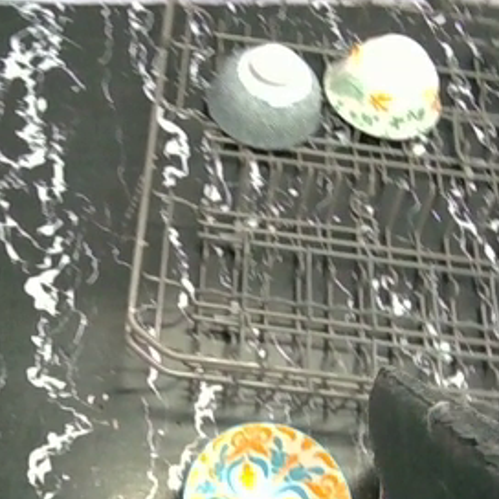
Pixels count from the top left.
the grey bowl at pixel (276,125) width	11.3 cm.
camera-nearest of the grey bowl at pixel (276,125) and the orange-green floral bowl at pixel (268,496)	The orange-green floral bowl.
